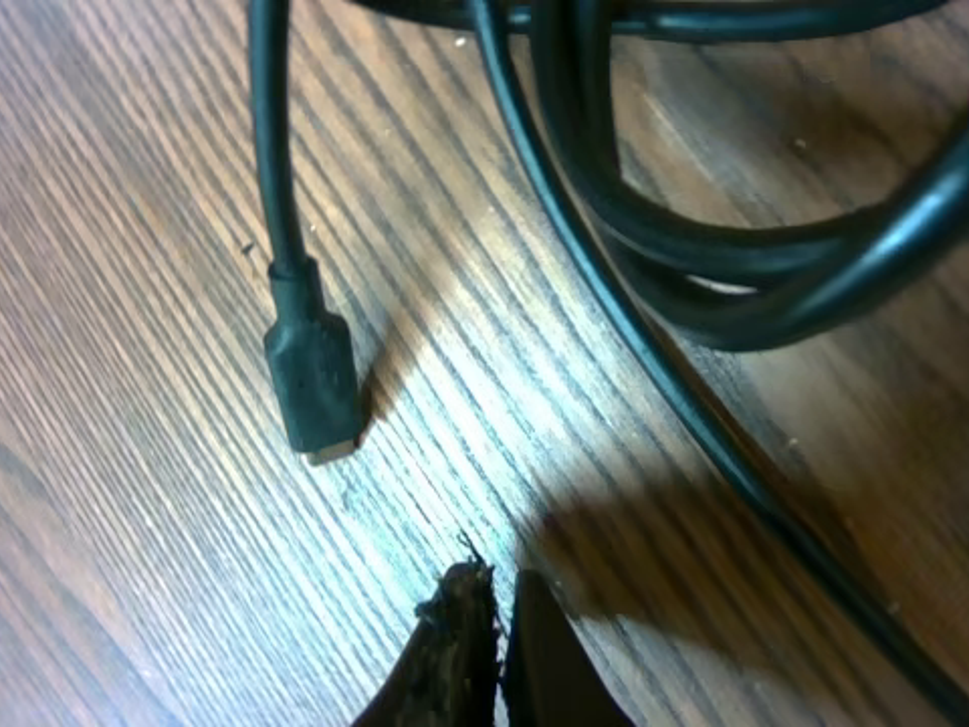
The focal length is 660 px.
Input: Could you estimate how far the smaller plug is from the fingertips of the gripper? I need it in centimetres. Round it. Digits only.
Output: 5
